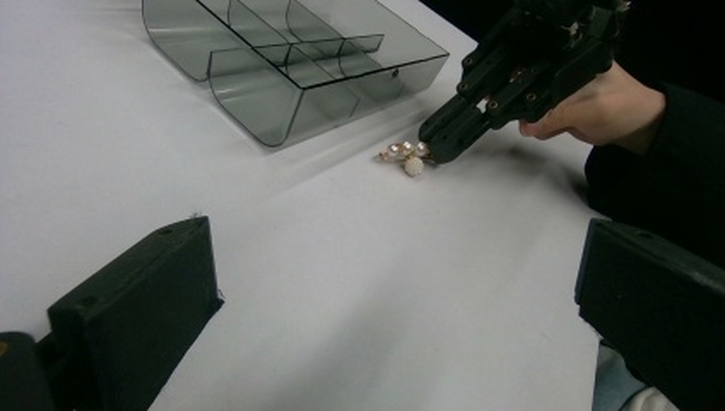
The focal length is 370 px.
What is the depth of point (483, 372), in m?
0.166
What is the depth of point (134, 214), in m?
0.146
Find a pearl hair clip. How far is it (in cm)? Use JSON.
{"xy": [406, 153], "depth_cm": 24.2}
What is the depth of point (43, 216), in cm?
13.1
